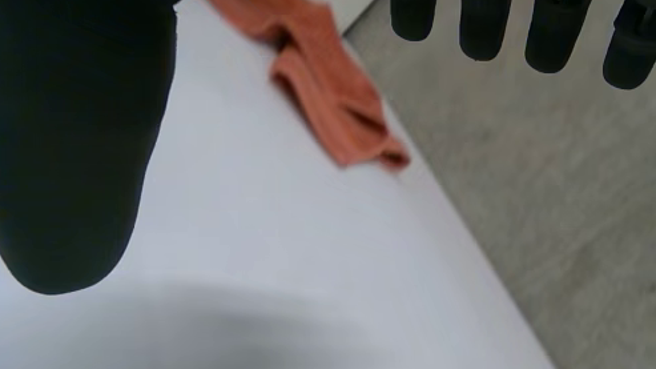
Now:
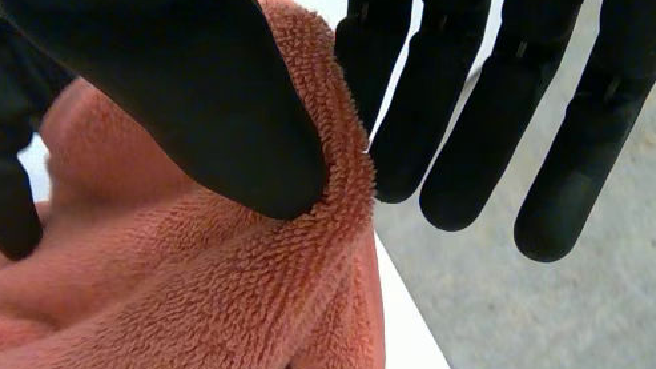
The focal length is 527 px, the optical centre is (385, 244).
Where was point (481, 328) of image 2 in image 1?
[476, 156]
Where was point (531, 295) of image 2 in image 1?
[526, 120]
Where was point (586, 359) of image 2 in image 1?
[577, 174]
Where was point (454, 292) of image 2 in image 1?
[449, 124]
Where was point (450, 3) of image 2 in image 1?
out of view
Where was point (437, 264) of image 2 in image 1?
[432, 99]
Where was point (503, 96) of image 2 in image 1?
out of view
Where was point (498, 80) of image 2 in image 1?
out of view
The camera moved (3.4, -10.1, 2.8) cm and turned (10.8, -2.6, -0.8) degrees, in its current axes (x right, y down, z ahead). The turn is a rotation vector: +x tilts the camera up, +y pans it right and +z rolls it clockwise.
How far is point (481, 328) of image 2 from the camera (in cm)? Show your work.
Match in image 1: (476, 156)
Lens distortion: small
With the camera's turn undone = (476, 156) rotated by (-10.8, 2.6, 0.8) degrees = (500, 257)
Parallax in y = 257 − 328 = -71 px
Pixels from centre = 257 − 244 = 13 px
Depth = (focal length × move down − pixels from centre × move ahead) ÷ parallax = (527 × (-10.1) − 13 × 2.8) ÷ (-71) = (-5322.7 − 36.4) ÷ (-71) = -5359.1 ÷ (-71) = 75.5 cm
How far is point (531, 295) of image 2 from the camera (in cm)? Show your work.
Match in image 1: (526, 120)
Lens distortion: small
With the camera's turn undone = (526, 120) rotated by (-10.8, 2.6, 0.8) degrees = (549, 223)
Parallax in y = 223 − 295 = -72 px
Pixels from centre = 223 − 244 = -21 px
Depth = (focal length × move down − pixels from centre × move ahead) ÷ parallax = (527 × (-10.1) − (-21) × 2.8) ÷ (-72) = (-5322.7 − (-58.8)) ÷ (-72) = -5263.9 ÷ (-72) = 73.1 cm
